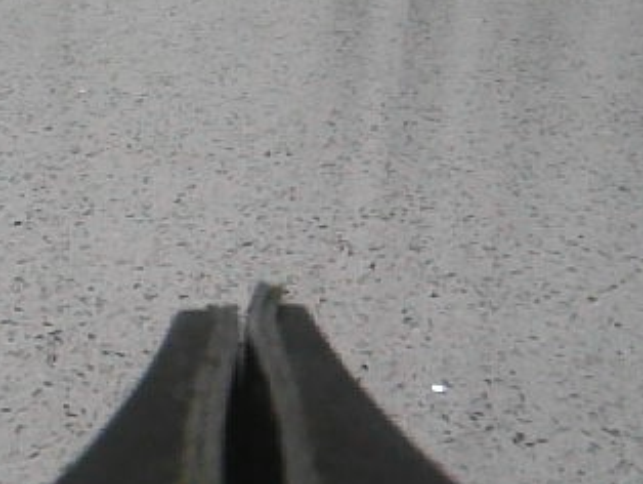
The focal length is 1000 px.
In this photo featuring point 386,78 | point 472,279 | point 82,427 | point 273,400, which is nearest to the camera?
point 273,400

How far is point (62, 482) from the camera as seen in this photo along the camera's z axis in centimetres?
7.9

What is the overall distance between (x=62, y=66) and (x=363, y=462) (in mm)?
342

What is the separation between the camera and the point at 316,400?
0.10m

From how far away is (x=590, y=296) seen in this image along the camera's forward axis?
0.909ft

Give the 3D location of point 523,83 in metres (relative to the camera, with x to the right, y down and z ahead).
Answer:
(0.081, -0.064, 0.407)

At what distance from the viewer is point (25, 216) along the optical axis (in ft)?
0.96

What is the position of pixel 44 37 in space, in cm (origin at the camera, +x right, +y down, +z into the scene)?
(-12.1, -8.8, 42.4)

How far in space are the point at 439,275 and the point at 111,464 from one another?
8.06 inches

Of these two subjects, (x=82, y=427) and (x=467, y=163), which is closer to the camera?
(x=82, y=427)

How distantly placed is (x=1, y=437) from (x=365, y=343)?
0.09 metres

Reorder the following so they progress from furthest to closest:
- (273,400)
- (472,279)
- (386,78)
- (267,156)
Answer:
1. (386,78)
2. (267,156)
3. (472,279)
4. (273,400)

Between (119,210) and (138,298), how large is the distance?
4.7 cm

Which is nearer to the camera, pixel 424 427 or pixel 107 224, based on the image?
pixel 424 427

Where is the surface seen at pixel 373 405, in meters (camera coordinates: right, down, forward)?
(0.005, 0.015, 0.096)

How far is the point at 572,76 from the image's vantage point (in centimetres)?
41.3

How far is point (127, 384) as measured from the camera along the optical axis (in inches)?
9.18

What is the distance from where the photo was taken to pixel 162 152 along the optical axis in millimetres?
335

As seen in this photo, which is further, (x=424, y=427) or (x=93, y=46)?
(x=93, y=46)

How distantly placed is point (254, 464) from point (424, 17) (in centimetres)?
39.4

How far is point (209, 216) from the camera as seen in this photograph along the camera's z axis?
300mm

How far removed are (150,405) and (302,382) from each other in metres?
0.01

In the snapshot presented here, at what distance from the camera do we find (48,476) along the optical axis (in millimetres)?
207
